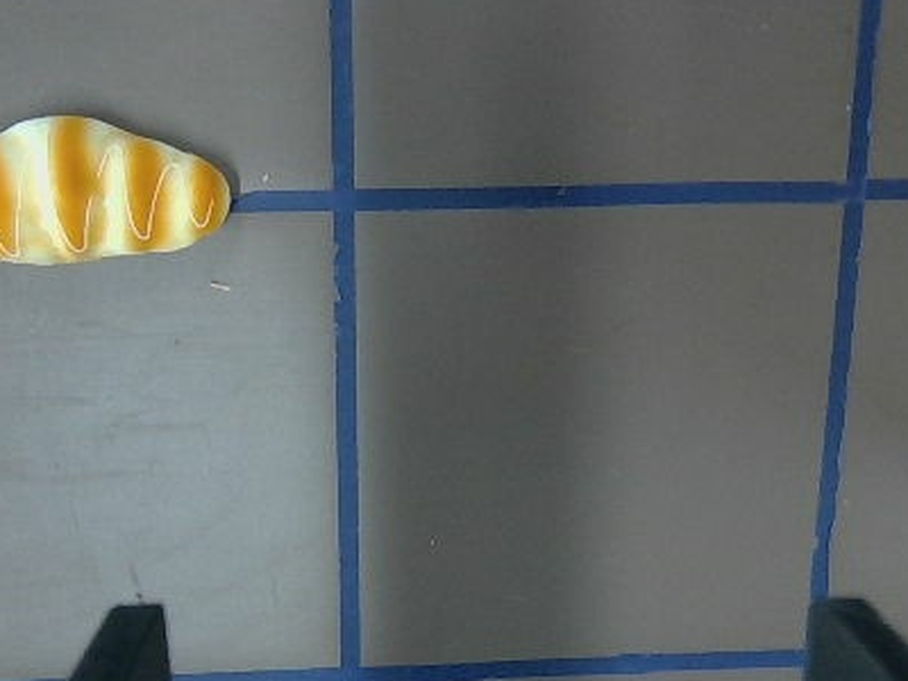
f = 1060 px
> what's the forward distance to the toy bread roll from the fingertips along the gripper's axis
~295 millimeters
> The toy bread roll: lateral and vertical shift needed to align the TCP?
163 millimeters left / 53 millimeters up
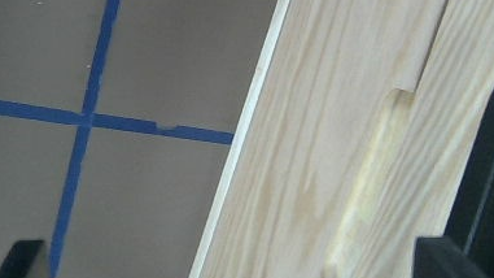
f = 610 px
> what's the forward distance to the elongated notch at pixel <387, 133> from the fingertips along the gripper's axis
~180 millimeters
